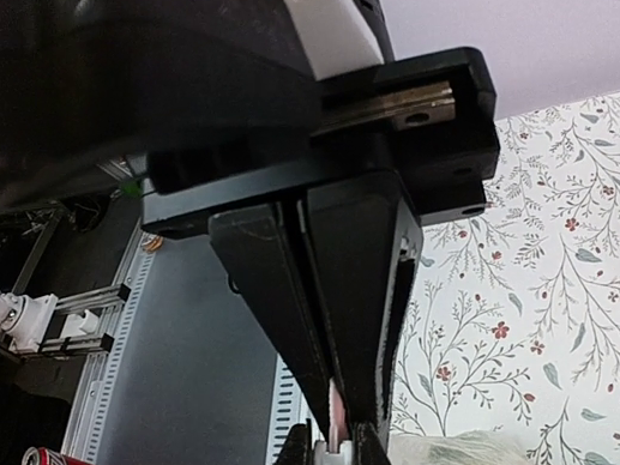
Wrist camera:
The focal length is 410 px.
Q1. Could you check which is nearer to the camera, the surface at (x=312, y=90) or the surface at (x=427, y=438)?
A1. The surface at (x=312, y=90).

Q2. Would you say the surface at (x=191, y=325) lies more than 100 centimeters from where the camera is?
A2. Nope.

Q3. What is the distance between the camera and the surface at (x=143, y=258)?
A3. 81.7 centimeters.

Q4. Depth to the surface at (x=132, y=269), please.
A4. 81.3 centimeters.

Q5. Quick check: how far is the surface at (x=191, y=325) from the surface at (x=143, y=258)?
A5. 26.9 centimeters.

Q6. the depth at the surface at (x=144, y=215)?
A6. 10.6 centimeters.

Q7. How far away does the surface at (x=354, y=258) sit from the point where this was shot?
A7. 8.8 centimeters.

